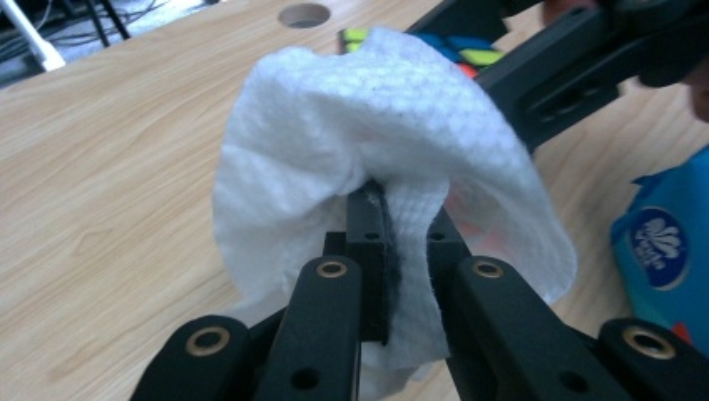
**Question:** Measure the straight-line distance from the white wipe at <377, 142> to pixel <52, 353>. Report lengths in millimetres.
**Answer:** 180

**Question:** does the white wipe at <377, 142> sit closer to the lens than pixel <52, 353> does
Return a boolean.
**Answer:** true

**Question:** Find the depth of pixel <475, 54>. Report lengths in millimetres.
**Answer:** 127

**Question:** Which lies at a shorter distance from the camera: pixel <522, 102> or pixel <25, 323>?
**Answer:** pixel <522, 102>

